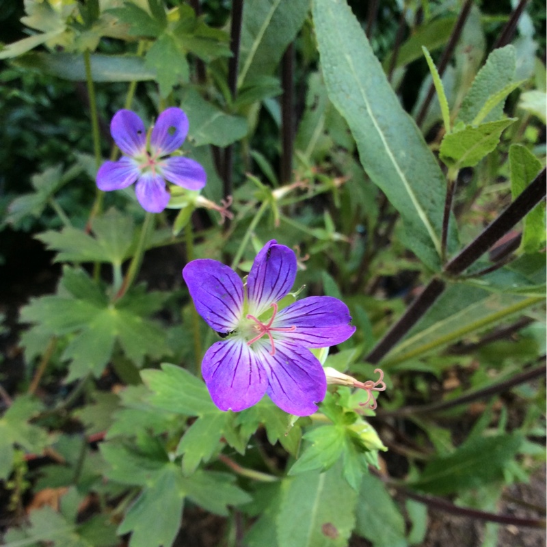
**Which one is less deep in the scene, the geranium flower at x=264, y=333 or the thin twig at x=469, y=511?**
geranium flower

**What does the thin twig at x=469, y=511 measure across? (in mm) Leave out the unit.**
3

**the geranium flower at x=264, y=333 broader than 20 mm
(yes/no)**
yes

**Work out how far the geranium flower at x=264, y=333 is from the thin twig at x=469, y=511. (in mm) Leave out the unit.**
100

